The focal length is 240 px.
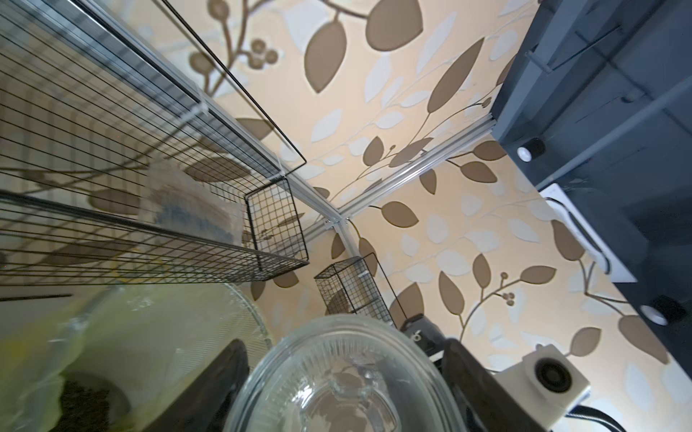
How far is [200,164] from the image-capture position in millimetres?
356

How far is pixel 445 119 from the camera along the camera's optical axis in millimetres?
604

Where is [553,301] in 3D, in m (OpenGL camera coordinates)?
(0.512, -0.197, -0.593)

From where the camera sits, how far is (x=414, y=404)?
8.2cm

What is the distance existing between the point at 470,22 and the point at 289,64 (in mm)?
297

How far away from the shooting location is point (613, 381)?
534 mm

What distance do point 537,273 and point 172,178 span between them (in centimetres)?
78.1

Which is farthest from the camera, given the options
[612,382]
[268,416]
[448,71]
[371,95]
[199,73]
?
[612,382]

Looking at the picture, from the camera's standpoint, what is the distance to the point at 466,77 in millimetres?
497

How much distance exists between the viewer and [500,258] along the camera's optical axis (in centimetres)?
64.2

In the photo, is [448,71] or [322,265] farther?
[322,265]

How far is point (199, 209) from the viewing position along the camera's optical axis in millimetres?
272

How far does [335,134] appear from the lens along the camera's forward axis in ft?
1.47

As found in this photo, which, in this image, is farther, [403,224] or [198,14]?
[403,224]

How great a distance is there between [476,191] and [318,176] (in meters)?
0.46

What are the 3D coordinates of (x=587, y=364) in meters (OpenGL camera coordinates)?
(0.556, -0.319, -0.551)

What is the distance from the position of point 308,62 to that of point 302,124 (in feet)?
0.31
